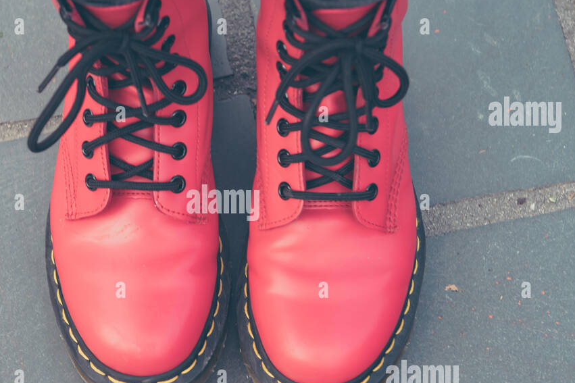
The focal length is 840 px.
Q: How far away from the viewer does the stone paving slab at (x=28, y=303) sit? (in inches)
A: The stone paving slab at (x=28, y=303) sits about 20.9in away.
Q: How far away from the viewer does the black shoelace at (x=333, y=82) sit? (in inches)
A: The black shoelace at (x=333, y=82) sits about 17.1in away.
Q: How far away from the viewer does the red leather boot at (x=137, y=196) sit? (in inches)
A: The red leather boot at (x=137, y=196) sits about 18.3in away.
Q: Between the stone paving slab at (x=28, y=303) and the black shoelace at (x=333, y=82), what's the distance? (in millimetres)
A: Around 239mm, point to point.
